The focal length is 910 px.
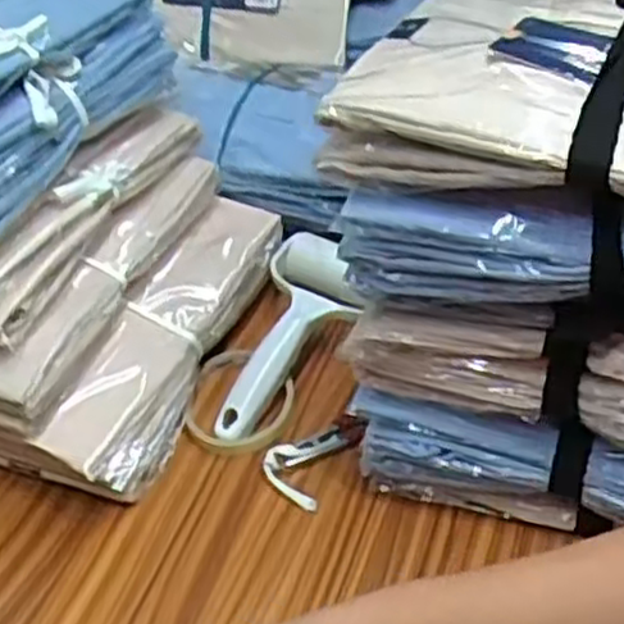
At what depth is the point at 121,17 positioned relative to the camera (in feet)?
2.06

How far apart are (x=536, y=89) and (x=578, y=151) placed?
45mm

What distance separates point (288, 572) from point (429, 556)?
9.1 cm

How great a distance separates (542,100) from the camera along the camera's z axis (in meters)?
0.41

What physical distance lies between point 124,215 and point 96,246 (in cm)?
3.5

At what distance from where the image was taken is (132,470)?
0.59m

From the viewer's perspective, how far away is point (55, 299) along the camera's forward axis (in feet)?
1.97

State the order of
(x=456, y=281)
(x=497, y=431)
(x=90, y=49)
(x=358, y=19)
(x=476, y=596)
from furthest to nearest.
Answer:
(x=358, y=19), (x=90, y=49), (x=497, y=431), (x=456, y=281), (x=476, y=596)

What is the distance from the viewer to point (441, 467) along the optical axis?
1.842 feet

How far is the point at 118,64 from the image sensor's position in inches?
24.41

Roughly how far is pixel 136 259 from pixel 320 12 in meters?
0.33

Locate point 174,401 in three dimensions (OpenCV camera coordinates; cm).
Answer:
(-9.6, 6.2, 63.9)

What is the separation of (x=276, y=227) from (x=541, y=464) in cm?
29.8

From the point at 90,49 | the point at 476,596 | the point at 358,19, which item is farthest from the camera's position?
the point at 358,19

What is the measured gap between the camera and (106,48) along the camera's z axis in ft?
2.01

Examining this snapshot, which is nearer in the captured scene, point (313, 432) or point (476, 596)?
point (476, 596)

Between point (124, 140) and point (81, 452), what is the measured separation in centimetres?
22.4

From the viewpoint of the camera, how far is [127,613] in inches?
22.59

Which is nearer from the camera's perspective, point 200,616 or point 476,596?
point 476,596

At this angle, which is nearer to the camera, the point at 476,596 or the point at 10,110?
the point at 476,596

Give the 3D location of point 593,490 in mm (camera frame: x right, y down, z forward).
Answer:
(164, 103, 528)

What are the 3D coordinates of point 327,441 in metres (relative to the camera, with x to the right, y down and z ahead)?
(0.011, 0.090, 0.636)

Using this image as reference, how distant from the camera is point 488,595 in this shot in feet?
1.30
